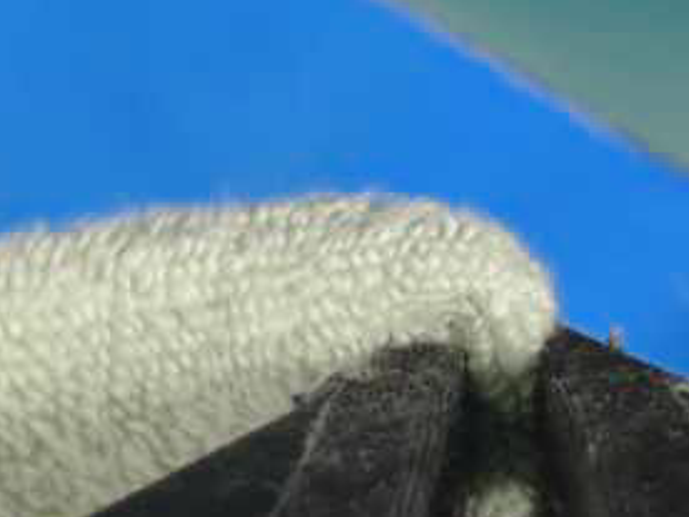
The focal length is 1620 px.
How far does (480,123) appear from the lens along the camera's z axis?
514 millimetres

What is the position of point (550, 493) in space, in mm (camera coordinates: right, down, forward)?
(16, 19, 127)

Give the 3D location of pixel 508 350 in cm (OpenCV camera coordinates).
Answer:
(1.4, 0.8, 13.7)

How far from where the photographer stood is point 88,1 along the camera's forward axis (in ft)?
1.65

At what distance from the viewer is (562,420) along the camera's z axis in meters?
0.12

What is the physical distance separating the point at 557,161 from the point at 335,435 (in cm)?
41.0

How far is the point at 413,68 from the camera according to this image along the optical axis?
517 millimetres

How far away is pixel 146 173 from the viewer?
19.17 inches

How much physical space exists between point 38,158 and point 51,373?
348 millimetres

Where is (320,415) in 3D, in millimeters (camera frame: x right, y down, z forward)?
(-2, 11, 118)

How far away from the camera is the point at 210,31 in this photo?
50.7cm

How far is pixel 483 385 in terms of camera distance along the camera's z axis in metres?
0.14

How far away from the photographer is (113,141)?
488 millimetres

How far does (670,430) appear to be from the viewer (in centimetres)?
11.3
